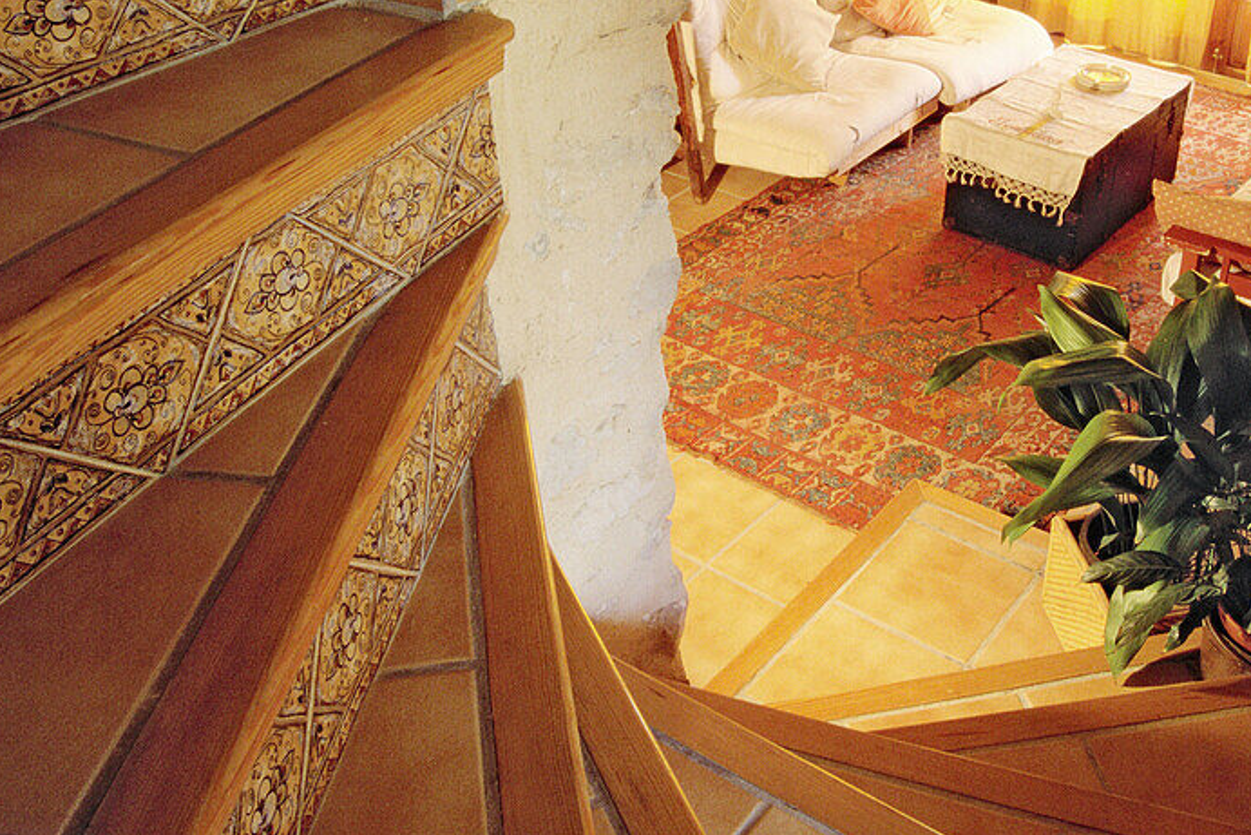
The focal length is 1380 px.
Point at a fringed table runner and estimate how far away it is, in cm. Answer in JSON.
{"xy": [1047, 129], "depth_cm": 440.0}
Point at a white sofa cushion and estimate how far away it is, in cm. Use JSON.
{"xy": [817, 116], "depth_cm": 456.9}
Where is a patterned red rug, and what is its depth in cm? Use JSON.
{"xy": [884, 317], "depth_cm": 415.1}
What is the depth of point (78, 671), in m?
1.25
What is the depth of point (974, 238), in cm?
453.8
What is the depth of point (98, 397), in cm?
131.6
